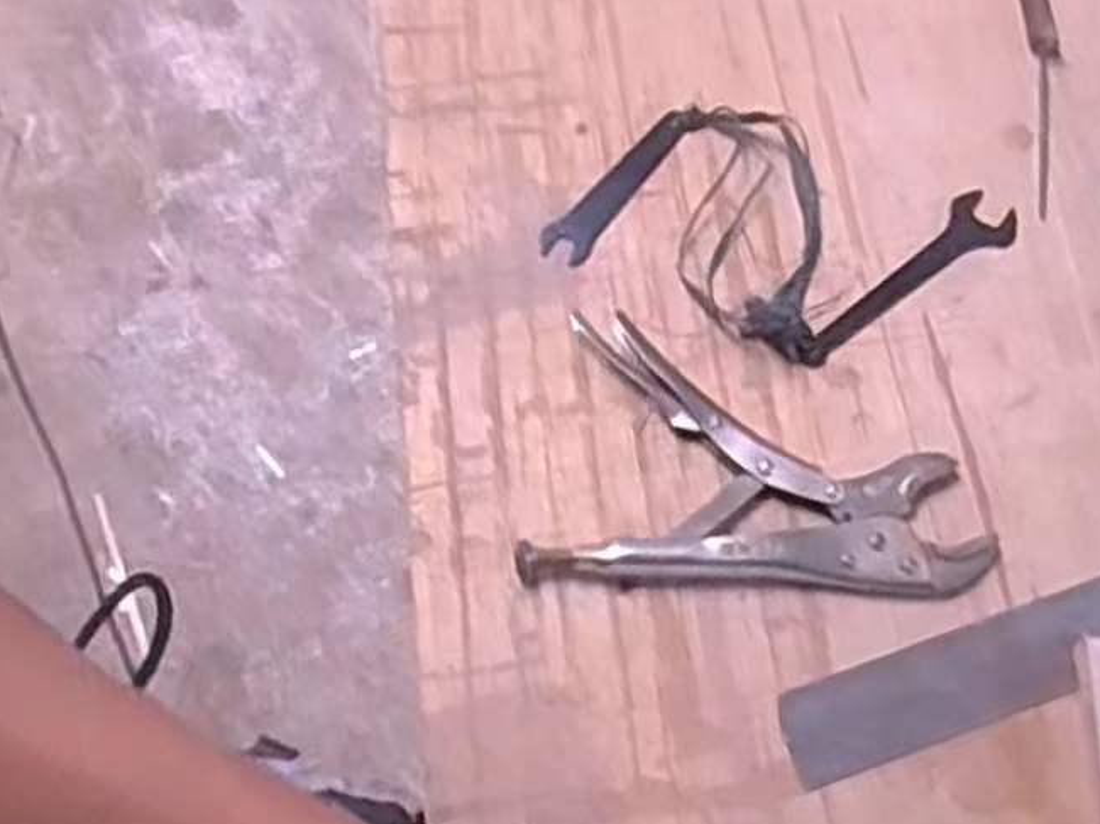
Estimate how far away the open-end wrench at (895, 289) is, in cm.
70.5
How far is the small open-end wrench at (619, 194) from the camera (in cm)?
71.6
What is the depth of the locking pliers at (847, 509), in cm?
64.1
